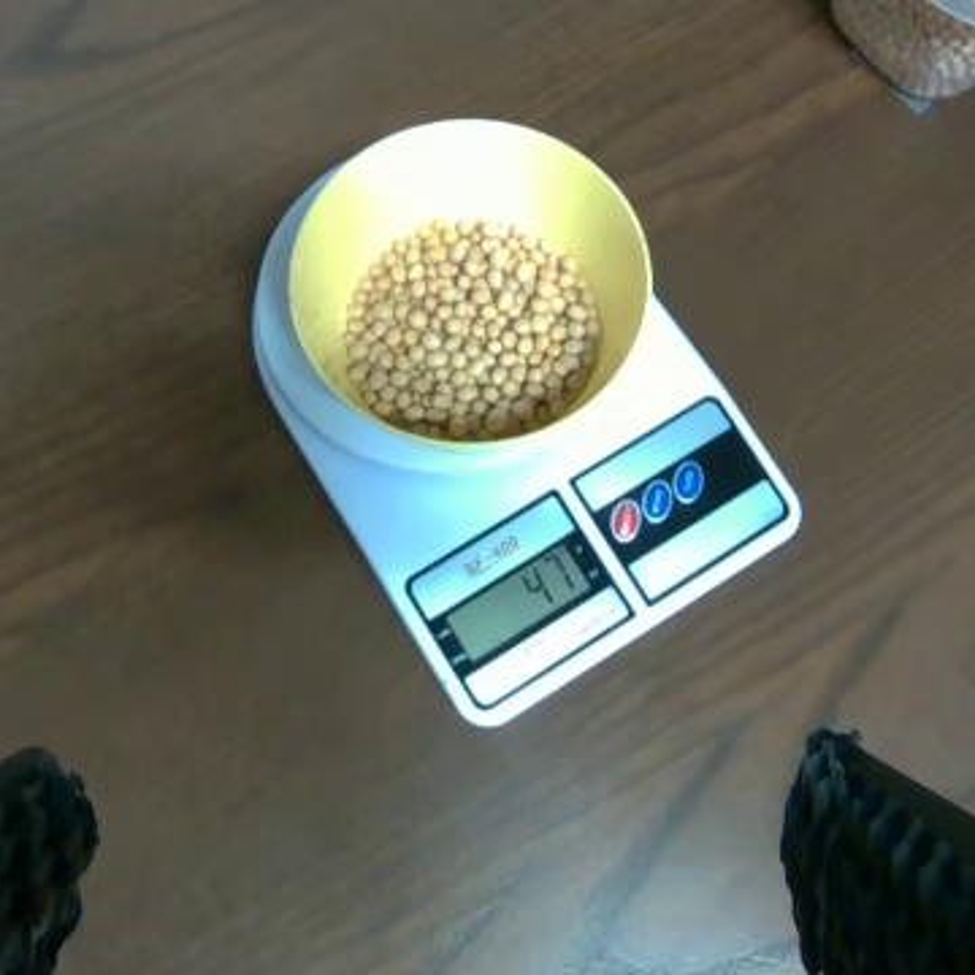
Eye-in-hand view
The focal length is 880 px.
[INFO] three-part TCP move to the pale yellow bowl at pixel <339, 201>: 34 mm left, 28 mm up, 248 mm forward
